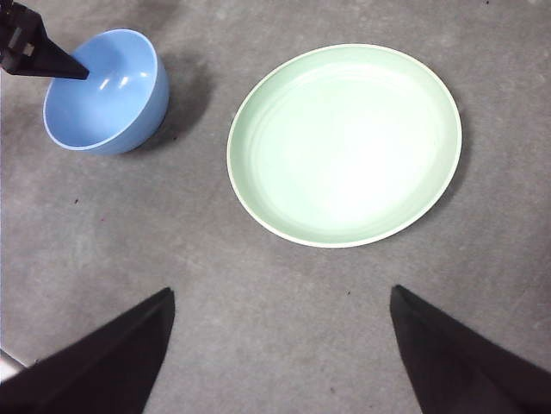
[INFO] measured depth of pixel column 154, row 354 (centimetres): 10.7
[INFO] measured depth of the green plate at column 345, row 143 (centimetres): 35.4
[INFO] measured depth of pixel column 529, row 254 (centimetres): 28.9
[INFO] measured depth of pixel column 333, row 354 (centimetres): 29.3
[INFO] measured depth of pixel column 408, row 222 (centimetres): 29.8
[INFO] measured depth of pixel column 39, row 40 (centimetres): 36.3
